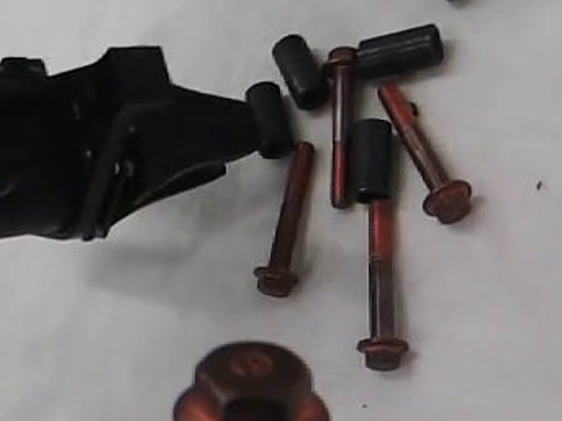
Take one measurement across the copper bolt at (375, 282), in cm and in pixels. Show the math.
Real span ≈ 6.9 cm
Endpoints: (368, 213), (386, 371)
Span in the image = √((386 − 368)² + (371 − 213)²) = 159 px
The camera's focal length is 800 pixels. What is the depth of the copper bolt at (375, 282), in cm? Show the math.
Distance from the camera = focal length × real span ÷ span in the image = 800 × 6.9 ÷ 159 = 34.7 cm
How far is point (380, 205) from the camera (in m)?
0.344
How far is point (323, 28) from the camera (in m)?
0.392
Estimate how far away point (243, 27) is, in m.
0.419
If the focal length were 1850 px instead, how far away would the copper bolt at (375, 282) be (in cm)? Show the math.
Distance from the camera = focal length × real span ÷ span in the image = 1850 × 6.9 ÷ 159 = 80.3 cm
